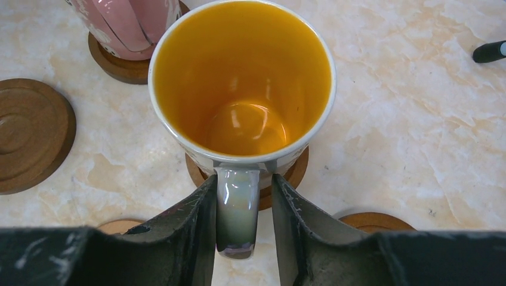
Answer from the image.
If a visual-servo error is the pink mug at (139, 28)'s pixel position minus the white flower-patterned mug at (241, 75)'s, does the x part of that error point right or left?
Left.
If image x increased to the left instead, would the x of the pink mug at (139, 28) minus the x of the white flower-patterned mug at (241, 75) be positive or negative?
Positive.
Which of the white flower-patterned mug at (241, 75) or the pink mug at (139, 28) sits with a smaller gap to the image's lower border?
The white flower-patterned mug.
